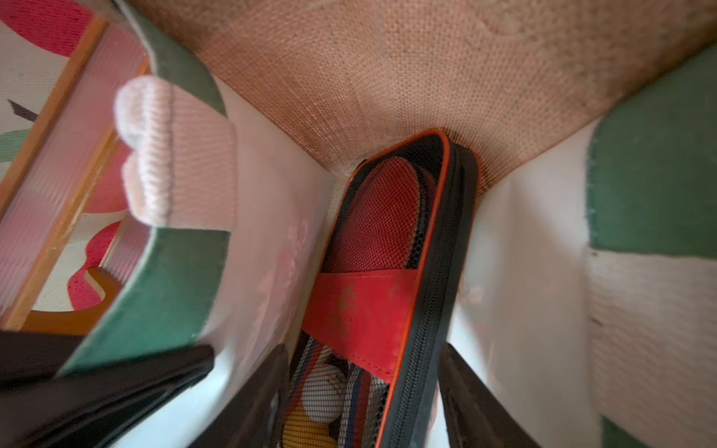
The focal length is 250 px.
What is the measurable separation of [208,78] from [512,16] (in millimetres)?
94

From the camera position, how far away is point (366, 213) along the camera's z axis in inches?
6.85

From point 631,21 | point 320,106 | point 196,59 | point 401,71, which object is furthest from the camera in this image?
point 320,106

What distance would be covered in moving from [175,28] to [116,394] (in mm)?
103

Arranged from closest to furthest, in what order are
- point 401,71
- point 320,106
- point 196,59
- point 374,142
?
point 196,59, point 401,71, point 320,106, point 374,142

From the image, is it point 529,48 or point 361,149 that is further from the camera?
point 361,149

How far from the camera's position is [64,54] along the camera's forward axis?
0.290m

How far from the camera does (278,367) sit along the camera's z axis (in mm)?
94

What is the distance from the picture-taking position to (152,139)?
69 mm

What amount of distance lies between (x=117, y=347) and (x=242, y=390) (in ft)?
0.119

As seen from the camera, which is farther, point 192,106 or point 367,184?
point 367,184

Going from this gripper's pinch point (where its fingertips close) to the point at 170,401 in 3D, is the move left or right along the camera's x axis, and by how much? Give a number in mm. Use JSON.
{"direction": "left", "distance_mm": 65}

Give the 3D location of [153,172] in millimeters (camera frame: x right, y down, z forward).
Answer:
(-57, -12, 69)

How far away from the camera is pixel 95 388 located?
64mm

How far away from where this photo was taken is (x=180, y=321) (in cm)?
8.4

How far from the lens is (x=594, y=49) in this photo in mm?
68

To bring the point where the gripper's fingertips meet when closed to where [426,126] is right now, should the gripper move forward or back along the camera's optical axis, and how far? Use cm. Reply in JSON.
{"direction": "forward", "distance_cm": 4.7}

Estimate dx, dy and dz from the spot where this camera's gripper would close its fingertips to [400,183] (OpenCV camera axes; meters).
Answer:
(0.025, -0.070, 0.057)

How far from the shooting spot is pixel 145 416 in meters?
0.079

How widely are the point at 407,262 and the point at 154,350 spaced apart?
0.108 meters

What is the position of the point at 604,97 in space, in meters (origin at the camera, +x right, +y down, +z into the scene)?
(0.077, -0.035, 0.079)

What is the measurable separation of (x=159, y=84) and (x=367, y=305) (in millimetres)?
130

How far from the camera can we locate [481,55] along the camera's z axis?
0.083m

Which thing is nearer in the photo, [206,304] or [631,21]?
[631,21]

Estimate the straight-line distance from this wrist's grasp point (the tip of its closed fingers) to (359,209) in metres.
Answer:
0.104

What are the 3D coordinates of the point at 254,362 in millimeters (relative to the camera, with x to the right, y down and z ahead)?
(-52, 67, 125)

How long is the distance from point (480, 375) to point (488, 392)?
2.58 inches
